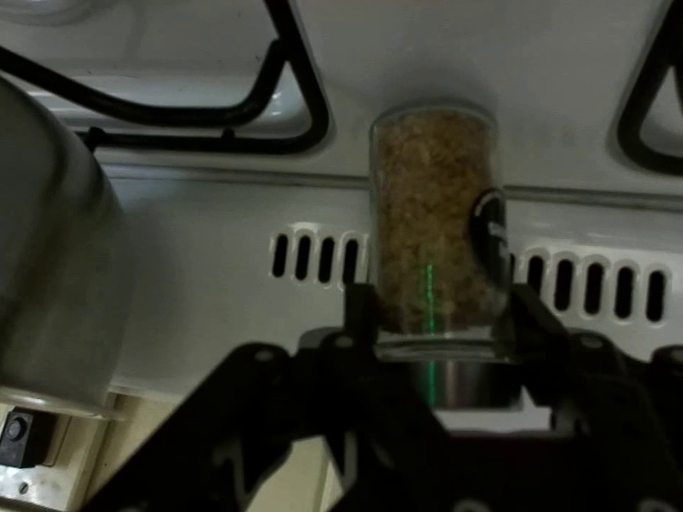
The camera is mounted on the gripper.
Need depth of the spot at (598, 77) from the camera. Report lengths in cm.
15.6
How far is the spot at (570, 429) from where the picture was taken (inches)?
4.1
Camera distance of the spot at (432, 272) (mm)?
153
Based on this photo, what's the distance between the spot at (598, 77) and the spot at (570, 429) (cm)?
10.7
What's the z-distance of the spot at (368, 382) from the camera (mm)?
101
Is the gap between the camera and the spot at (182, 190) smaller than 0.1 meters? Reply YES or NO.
NO.
